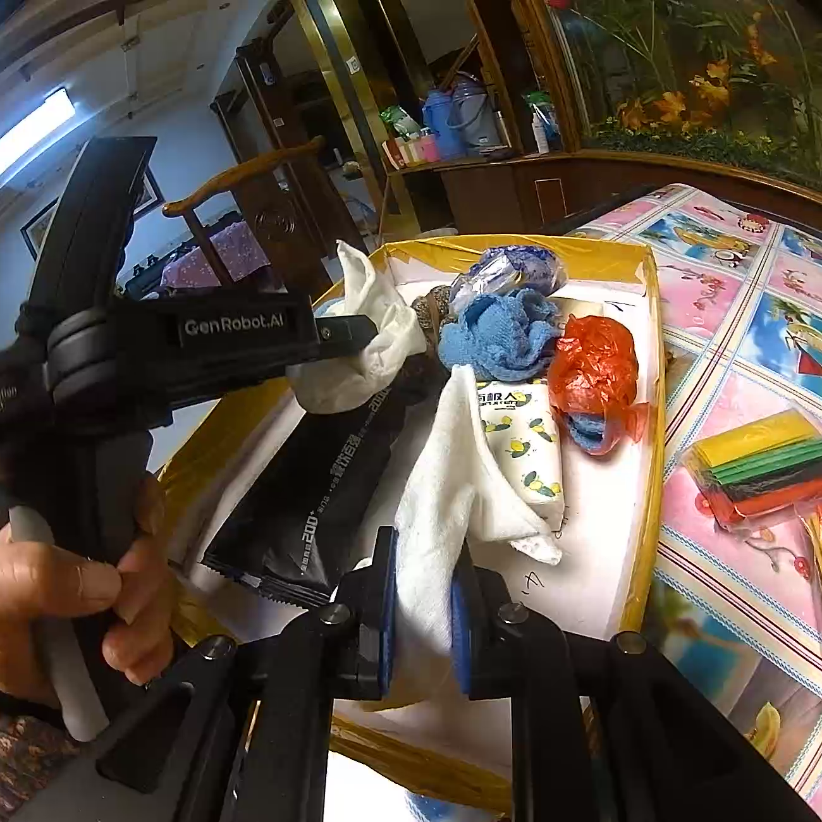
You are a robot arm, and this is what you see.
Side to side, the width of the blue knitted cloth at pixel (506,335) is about 1.6 inches.
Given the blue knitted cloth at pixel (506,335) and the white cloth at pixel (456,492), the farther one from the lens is the blue knitted cloth.
